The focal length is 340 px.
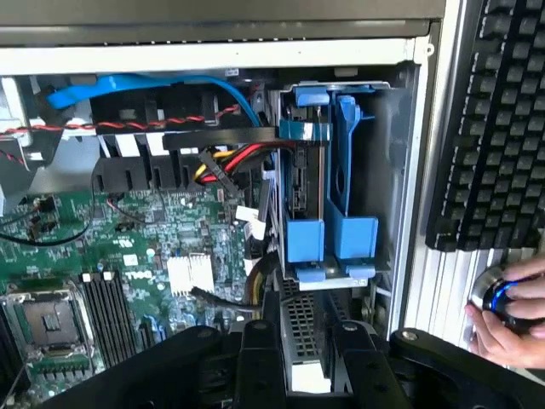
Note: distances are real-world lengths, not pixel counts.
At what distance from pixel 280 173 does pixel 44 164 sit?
0.422ft

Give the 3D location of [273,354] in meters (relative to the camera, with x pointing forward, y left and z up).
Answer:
(0.088, 0.000, -0.039)

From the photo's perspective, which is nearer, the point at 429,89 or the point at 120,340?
the point at 429,89

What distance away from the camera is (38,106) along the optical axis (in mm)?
176

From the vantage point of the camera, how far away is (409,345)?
0.097 metres

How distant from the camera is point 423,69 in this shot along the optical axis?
0.528 ft

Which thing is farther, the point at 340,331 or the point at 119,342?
the point at 119,342

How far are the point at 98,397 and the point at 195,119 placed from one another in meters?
0.176

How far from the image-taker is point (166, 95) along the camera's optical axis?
0.216m

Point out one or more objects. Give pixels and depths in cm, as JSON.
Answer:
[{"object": "drive cage", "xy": [341, 213], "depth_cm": 20.8}, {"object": "keyboard", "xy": [493, 129], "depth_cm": 32.1}, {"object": "disk", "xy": [302, 321], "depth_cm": 26.3}]

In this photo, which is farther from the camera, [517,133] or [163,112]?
[517,133]

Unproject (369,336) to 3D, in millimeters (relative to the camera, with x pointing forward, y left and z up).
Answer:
(102, -30, -40)

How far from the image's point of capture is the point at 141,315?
0.372 metres

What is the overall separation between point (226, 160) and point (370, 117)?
4.21 inches

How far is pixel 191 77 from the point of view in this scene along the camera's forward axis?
18.3 centimetres

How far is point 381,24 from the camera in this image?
15.2 cm

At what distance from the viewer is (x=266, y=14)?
14.6 cm

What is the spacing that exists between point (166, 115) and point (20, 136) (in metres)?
0.082
